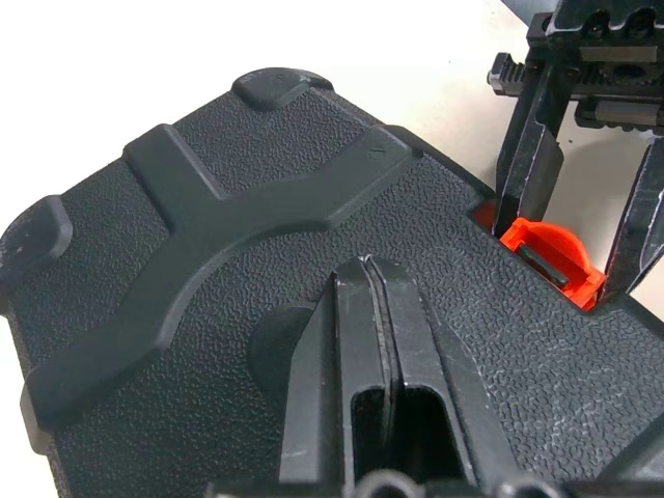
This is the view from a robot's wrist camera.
Tell me how far into the scene the surface at (34, 376) sits, measured from the camera.
[A] 0.111 m
[B] 0.055 m
Answer: [A]
dist the surface at (415, 426) to the surface at (336, 203)?
[A] 0.049 m
[B] 0.073 m
[C] 0.023 m
[D] 0.033 m
Answer: [B]
Estimate depth: the surface at (355, 273).
[A] 0.088 m
[B] 0.019 m
[C] 0.041 m
Answer: [A]
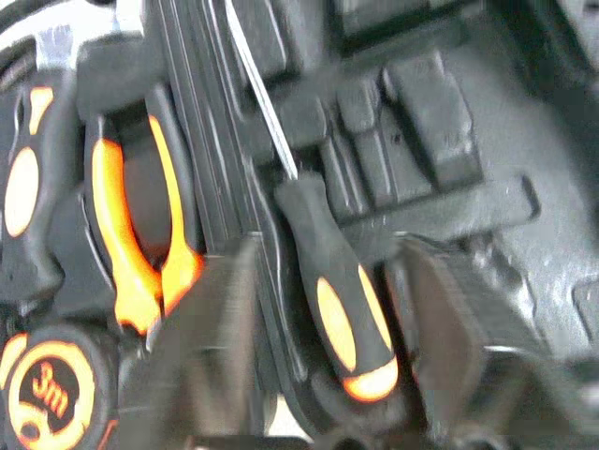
Tell me how far into the scene the surface at (446, 110) sits, measured from the camera.
[A] 0.128 m
[B] 0.241 m
Answer: [A]
dist the surface at (332, 407) to the surface at (521, 22)?
[A] 0.321 m
[B] 0.149 m
Answer: [B]
Estimate depth: the surface at (535, 160).
[A] 0.124 m
[B] 0.211 m
Answer: [A]
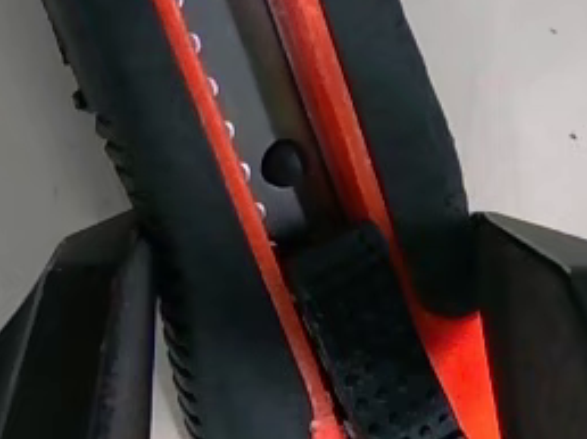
Tell me how far into the scene the surface at (60, 406) sits, measured from the camera.
[A] 0.070 m
[B] 0.141 m
Answer: [A]
dist the surface at (212, 48) to the surface at (60, 406)?
[A] 0.014 m
[B] 0.020 m
[C] 0.039 m
[D] 0.028 m
Answer: [C]
Estimate depth: the surface at (242, 417).
[A] 0.095 m
[B] 0.144 m
Answer: [A]
